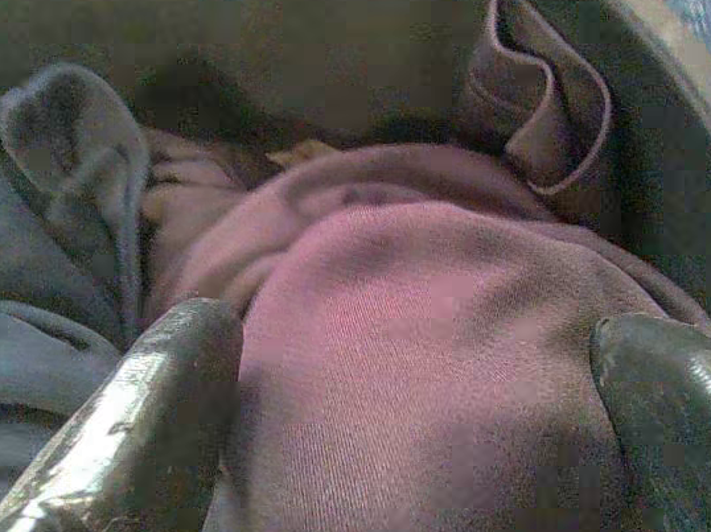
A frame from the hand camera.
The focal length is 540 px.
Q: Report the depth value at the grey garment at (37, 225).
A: 17.2cm
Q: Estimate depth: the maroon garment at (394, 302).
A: 10.1cm
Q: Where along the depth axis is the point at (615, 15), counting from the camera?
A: 13.3cm
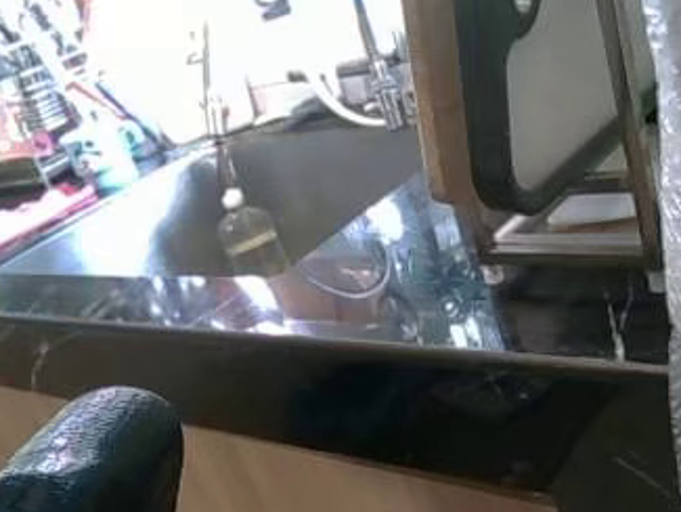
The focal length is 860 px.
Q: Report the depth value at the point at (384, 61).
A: 94.5cm
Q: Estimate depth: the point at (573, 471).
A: 44.1cm
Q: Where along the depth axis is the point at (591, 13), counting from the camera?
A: 40.7cm
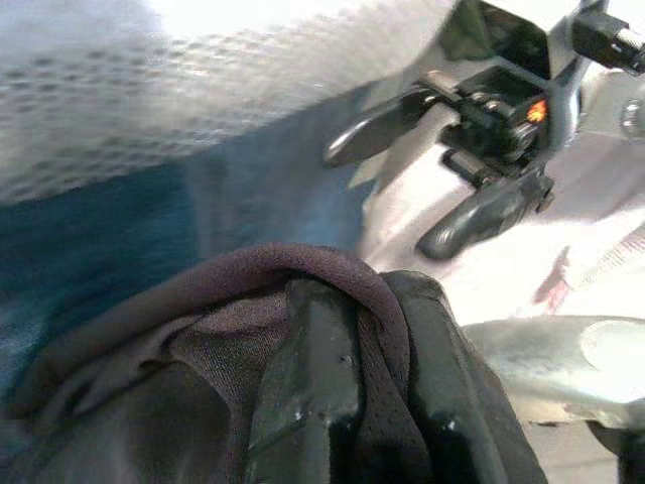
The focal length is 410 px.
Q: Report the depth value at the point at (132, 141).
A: 18.8cm
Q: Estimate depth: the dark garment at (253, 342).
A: 10.1cm
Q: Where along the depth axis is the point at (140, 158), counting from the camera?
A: 19.9cm
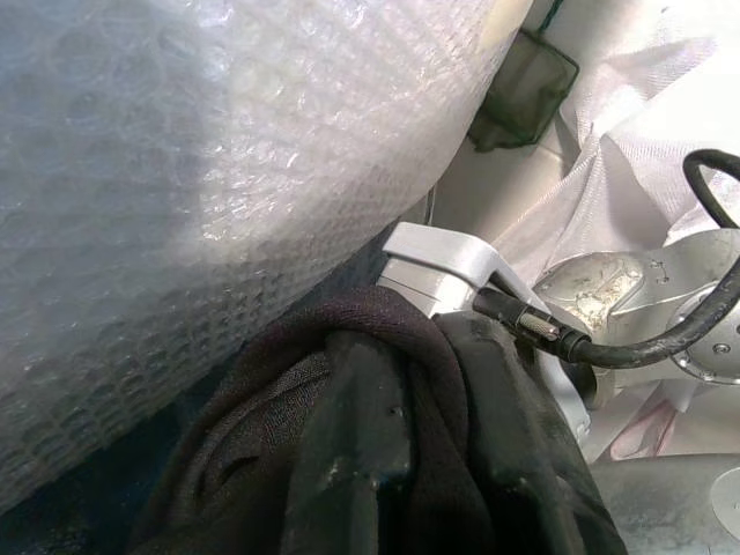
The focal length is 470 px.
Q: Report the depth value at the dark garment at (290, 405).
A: 9.4cm
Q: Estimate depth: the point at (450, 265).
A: 13.8cm
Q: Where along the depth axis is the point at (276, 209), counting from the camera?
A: 14.0cm
